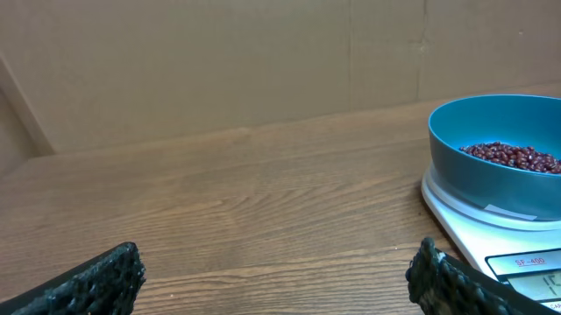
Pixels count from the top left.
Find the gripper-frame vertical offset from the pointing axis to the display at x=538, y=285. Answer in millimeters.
117 mm down
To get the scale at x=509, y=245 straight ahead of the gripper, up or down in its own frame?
down
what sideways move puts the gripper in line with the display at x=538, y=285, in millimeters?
204 mm right
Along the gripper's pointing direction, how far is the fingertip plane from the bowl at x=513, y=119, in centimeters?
about 25.0 cm
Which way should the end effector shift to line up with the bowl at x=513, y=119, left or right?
right
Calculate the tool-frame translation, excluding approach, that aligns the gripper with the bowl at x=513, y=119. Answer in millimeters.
274 mm right and 33 mm down
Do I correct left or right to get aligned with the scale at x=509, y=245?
right
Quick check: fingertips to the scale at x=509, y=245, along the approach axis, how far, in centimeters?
about 12.3 cm
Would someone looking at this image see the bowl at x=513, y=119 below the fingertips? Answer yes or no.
no
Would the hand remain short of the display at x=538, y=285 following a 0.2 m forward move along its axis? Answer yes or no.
no
